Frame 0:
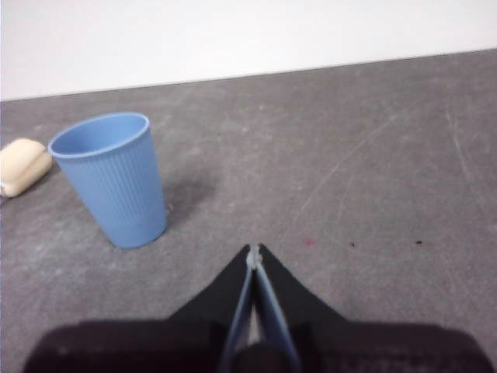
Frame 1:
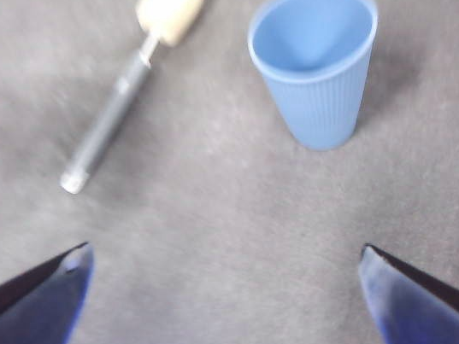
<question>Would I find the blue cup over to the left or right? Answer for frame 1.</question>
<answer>Right.</answer>
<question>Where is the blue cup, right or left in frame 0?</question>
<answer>Left.</answer>
